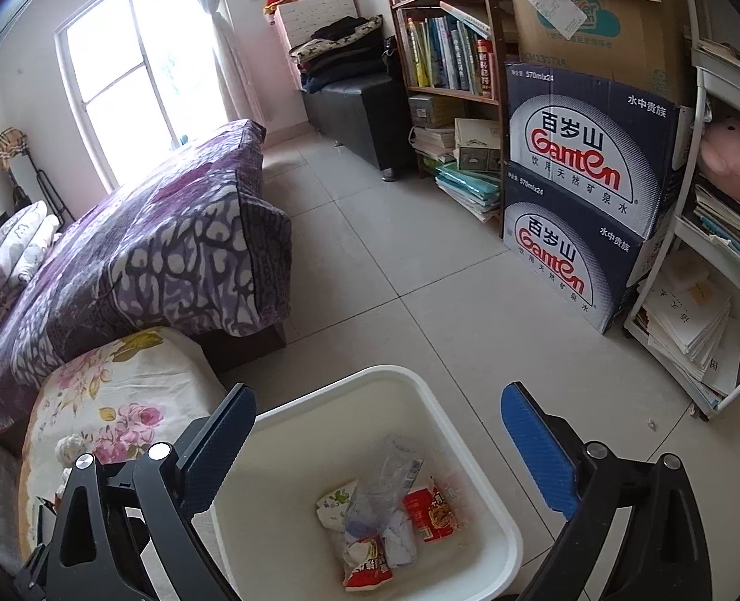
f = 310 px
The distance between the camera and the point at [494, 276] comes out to 696 millimeters.
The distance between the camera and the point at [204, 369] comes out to 440 millimeters.
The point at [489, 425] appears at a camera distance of 463 millimeters.
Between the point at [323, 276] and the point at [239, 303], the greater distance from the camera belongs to the point at [323, 276].
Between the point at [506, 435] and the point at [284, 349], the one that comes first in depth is the point at [506, 435].
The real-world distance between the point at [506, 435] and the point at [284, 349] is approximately 492 millimeters.
